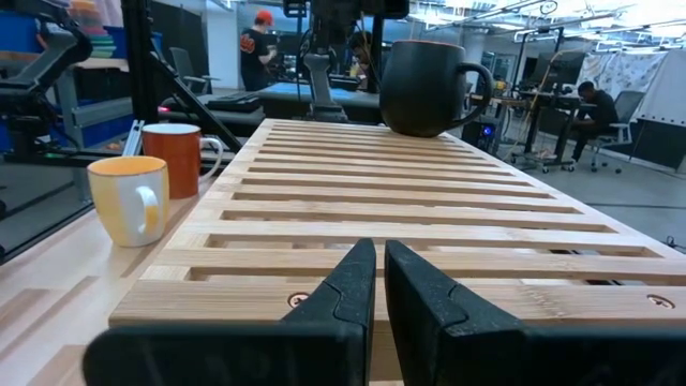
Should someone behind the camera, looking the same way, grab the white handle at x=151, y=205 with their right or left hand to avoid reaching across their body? left
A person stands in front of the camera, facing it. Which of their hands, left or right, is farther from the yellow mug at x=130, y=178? left
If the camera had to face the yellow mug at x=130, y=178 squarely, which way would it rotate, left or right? left
